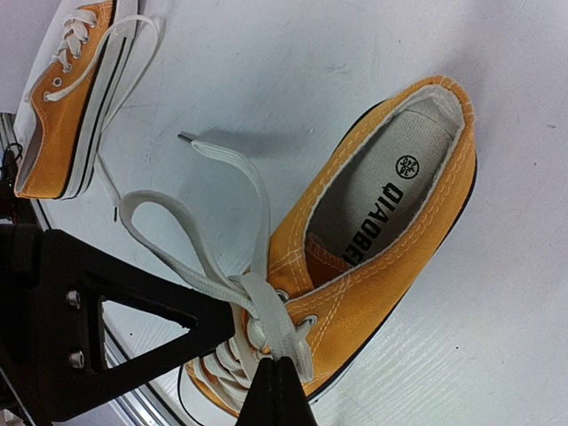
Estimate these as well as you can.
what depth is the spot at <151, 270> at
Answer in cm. around 24.1 centimetres
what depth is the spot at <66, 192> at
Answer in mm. around 256 millimetres
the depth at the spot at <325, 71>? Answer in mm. around 167 millimetres
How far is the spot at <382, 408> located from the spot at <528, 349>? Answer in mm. around 100 millimetres
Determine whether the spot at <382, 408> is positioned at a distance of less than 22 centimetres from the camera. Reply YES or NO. YES
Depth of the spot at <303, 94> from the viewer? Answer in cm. around 17.4 centimetres
